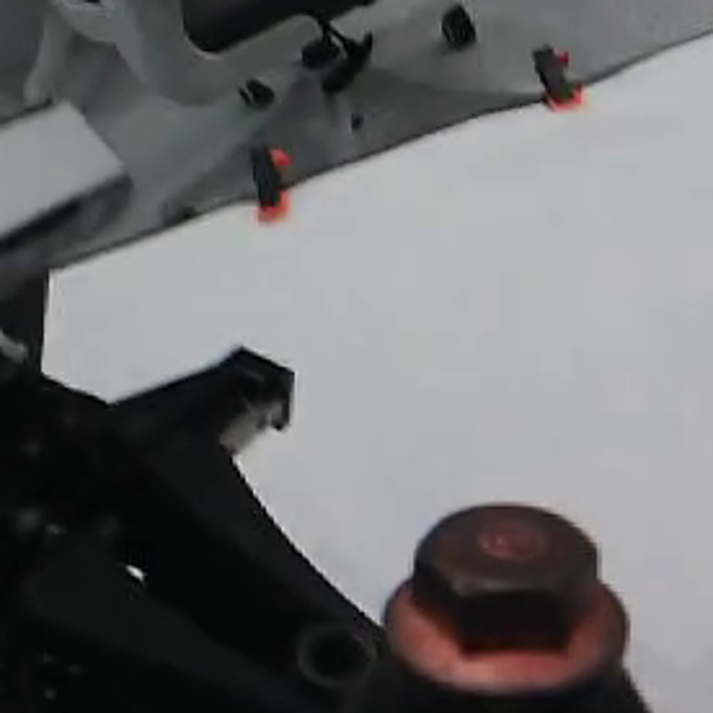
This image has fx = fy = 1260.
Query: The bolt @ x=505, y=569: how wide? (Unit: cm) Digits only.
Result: 1.4
